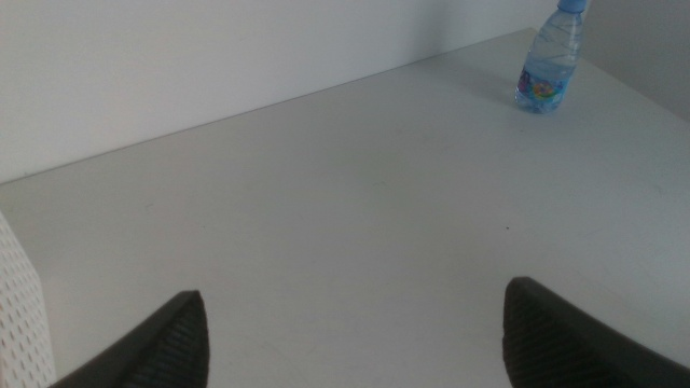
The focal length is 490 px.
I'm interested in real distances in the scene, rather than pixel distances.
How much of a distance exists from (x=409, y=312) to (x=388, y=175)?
0.635 feet

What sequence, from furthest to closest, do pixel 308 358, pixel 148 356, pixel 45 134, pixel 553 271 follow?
pixel 45 134 > pixel 553 271 > pixel 308 358 > pixel 148 356

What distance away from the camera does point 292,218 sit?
55.9 cm

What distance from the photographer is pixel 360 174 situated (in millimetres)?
612

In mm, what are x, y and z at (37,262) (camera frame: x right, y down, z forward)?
(-320, 71, 511)

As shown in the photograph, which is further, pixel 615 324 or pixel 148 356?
pixel 615 324

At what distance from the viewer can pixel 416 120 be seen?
2.262 ft

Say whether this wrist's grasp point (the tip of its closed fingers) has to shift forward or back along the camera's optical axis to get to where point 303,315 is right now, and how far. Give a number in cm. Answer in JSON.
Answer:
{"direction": "forward", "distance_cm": 35.2}

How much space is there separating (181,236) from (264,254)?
9.7 cm

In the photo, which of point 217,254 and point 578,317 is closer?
point 578,317

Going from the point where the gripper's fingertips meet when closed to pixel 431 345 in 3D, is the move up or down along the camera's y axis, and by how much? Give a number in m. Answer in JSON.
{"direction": "down", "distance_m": 0.108}

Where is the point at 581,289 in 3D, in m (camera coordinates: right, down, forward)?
(0.240, 0.096, 0.498)

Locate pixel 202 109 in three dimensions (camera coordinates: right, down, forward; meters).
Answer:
(-0.191, -0.114, 0.658)

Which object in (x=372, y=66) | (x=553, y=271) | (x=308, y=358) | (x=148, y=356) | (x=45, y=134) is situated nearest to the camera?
(x=148, y=356)

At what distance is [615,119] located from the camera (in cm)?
69.3

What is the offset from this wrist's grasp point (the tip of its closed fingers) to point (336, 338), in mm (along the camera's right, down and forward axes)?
(-11, 103, 336)

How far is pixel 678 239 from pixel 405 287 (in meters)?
0.315

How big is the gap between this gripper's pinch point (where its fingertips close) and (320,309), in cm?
36.8

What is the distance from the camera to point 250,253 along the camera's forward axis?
1.714ft

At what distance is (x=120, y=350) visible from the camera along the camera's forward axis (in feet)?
0.287

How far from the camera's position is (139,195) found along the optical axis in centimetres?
58.1

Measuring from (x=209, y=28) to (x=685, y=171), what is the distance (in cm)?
61.7

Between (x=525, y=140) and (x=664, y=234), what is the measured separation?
0.650 feet

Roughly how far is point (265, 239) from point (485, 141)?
0.325 m

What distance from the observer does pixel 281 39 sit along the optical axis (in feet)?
2.120

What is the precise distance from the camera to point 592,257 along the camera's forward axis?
526mm

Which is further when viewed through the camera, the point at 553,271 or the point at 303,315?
the point at 553,271
